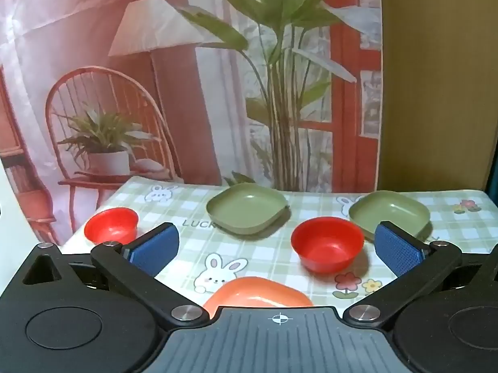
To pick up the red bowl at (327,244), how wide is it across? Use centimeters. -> about 10.9 cm
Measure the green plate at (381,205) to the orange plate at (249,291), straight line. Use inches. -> about 13.5 in
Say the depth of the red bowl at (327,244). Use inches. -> about 19.8 in
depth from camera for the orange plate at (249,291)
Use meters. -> about 0.389 m
